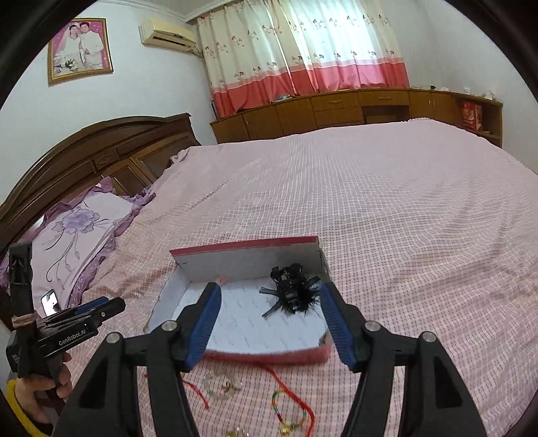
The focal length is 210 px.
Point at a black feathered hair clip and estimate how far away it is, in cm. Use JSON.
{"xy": [296, 291], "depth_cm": 28.8}
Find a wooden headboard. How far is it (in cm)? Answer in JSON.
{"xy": [131, 151], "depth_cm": 103.0}
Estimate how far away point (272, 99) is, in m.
1.95
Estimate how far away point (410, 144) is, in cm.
64.5
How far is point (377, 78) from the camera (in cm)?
163.5
